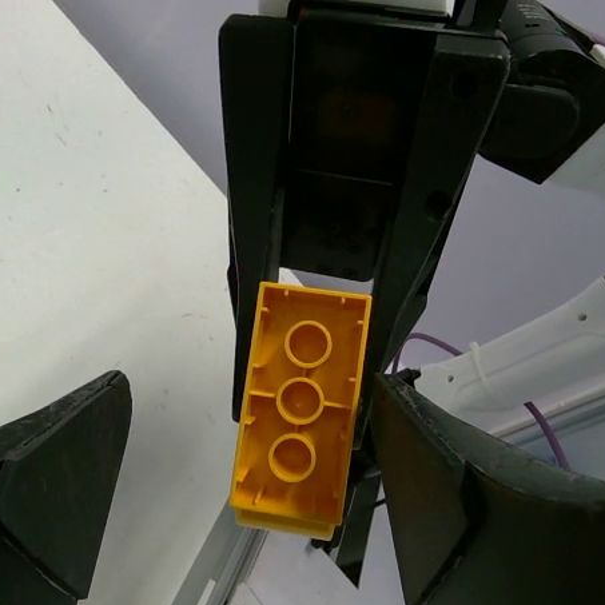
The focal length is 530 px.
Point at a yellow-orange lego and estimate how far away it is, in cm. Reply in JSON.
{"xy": [309, 341], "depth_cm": 14.9}
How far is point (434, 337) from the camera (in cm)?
80.6
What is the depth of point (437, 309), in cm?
78.4
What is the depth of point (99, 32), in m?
0.73
